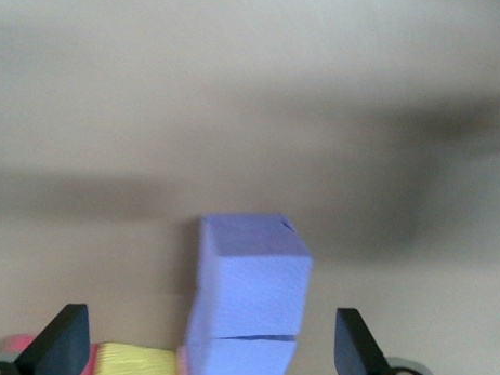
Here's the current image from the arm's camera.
The approach-axis offset between the TCP and the placed purple foam cubes at pixel 246,307 is 9.0 cm.
Relative to my fingers, the placed purple foam cubes at pixel 246,307 is on my right.
